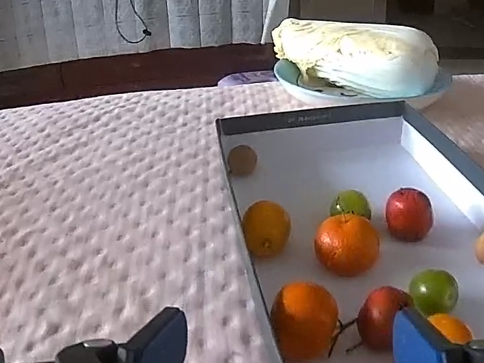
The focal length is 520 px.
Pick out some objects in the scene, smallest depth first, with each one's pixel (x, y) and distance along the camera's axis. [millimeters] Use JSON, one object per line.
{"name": "orange fruit", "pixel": [453, 328], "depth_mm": 233}
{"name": "orange fruit", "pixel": [304, 315], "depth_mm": 240}
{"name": "red apple", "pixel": [375, 321], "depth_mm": 249}
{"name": "green lime", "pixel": [432, 292], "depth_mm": 271}
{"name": "orange fruit", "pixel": [348, 244], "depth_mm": 300}
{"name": "orange fruit", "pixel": [266, 225], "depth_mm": 321}
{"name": "red apple", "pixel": [409, 212], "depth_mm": 329}
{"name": "green lime", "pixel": [349, 201], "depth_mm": 344}
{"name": "light blue plate", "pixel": [316, 94], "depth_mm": 508}

